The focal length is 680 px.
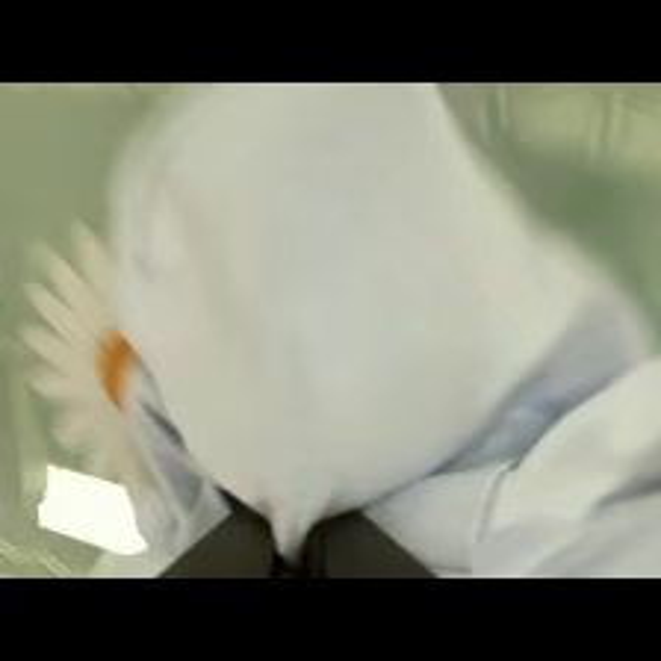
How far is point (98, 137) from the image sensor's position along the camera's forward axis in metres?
0.286

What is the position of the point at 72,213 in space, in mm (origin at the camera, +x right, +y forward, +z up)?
(-96, 302, 68)

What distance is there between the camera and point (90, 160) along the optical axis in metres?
0.291

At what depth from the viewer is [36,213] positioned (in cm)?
30.8

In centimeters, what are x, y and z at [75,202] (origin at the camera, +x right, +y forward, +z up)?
(-9.4, 29.9, 7.3)

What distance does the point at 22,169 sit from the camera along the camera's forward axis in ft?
0.997

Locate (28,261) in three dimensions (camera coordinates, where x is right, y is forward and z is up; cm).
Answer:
(-12.1, 31.7, 5.0)

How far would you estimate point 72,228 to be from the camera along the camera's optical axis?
11.96 inches

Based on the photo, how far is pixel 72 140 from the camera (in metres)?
0.290

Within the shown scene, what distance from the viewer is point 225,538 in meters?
0.149

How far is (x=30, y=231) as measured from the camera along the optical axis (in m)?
0.312

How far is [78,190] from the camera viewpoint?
297 mm
